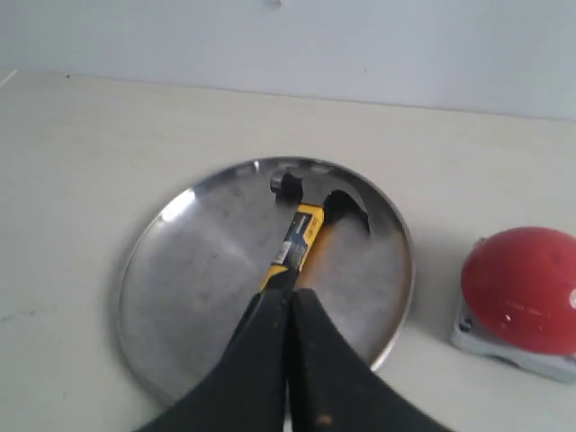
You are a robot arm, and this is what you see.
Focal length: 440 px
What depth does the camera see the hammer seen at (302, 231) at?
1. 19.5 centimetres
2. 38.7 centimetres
2.
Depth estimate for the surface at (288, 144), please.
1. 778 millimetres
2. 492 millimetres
2.
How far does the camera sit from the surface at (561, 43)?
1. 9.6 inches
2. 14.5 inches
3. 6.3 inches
2.
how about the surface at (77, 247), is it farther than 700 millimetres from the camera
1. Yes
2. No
2.
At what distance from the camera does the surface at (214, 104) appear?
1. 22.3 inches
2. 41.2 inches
1.
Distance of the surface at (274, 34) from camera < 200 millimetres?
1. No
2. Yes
1.
